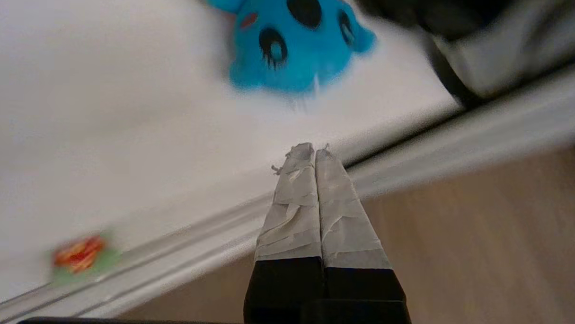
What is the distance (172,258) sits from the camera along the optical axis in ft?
2.067

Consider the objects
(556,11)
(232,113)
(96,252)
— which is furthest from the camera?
(96,252)

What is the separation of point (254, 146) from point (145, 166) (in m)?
0.095

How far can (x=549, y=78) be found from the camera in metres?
0.374

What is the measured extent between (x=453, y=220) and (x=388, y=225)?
28.7 centimetres

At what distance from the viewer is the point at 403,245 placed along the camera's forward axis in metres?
0.941

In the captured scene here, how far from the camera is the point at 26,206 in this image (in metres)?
0.203

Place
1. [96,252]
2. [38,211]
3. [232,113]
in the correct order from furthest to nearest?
[96,252] → [232,113] → [38,211]

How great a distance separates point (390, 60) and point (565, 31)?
196 mm

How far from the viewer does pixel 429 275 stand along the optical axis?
938 mm

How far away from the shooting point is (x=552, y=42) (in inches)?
14.87

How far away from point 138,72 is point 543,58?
1.525 feet

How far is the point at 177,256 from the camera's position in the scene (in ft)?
2.088

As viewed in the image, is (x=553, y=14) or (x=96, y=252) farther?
(x=96, y=252)

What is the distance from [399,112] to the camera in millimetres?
377

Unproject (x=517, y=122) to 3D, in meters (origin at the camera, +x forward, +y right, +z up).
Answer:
(0.420, 0.310, 0.053)

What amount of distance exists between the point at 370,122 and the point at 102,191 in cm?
27.2

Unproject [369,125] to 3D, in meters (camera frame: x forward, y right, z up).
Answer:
(0.351, 0.093, 0.042)

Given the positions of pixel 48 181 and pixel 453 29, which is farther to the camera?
pixel 453 29

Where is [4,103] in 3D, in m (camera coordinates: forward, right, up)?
(0.215, -0.202, 0.041)

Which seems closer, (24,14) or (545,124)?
(24,14)

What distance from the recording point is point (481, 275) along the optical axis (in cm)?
101.7

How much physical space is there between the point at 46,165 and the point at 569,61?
533mm
